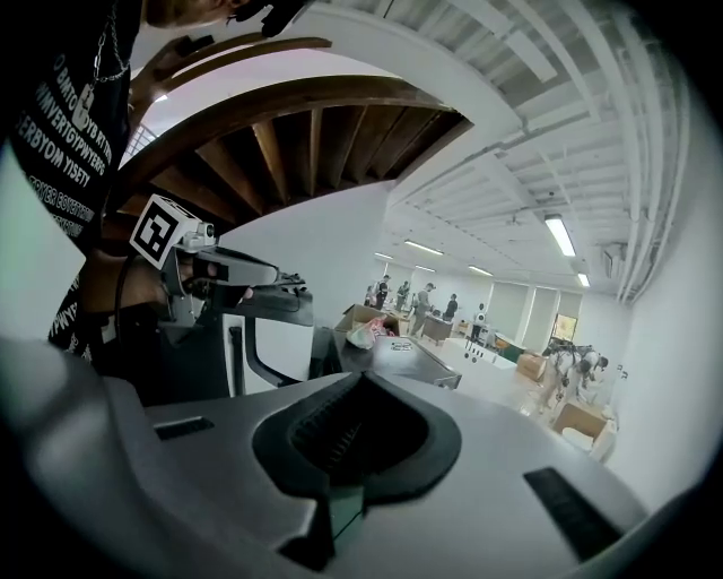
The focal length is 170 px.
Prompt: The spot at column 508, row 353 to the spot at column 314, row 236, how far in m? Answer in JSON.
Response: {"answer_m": 5.75}

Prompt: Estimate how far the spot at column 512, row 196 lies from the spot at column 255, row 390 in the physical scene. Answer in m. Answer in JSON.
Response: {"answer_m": 2.60}

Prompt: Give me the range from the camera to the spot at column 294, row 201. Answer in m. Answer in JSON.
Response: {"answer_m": 1.69}

